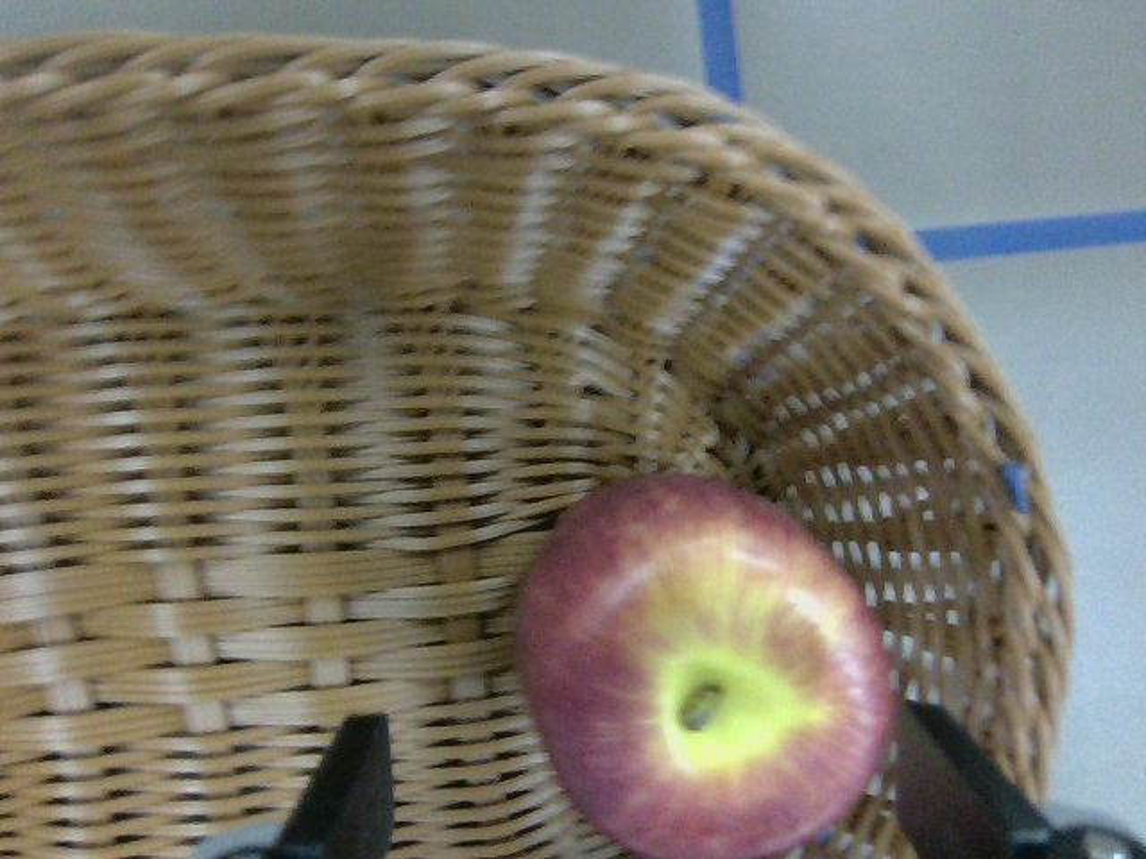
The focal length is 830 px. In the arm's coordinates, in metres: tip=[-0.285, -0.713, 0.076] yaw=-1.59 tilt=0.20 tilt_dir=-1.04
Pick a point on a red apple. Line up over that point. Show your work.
Red apple: at (706, 670)
Spot straight below the gripper: (634, 723)
Error right in the picture ≈ 0.015 m
Error up in the picture ≈ 0.010 m
Picture right, in the arm's axes = (cos(yaw), sin(yaw)) = (cos(-1.59), sin(-1.59)) = (-0.019, -1.000)
Picture up, in the arm's axes = (-sin(yaw), cos(yaw)) = (1.000, -0.019)
Move = error right · picture right + error up · picture up = 0.015 · (-0.019, -1.000) + 0.010 · (1.000, -0.019) = (0.010, -0.015) m
Goal = tip + move = (-0.285, -0.713) + (0.010, -0.015) = (-0.275, -0.728) m
Distance to move = √(0.010² + (-0.015)²) = 0.018 m
Already lined up (within 0.02 m)? 0.018 < 0.02, so yes
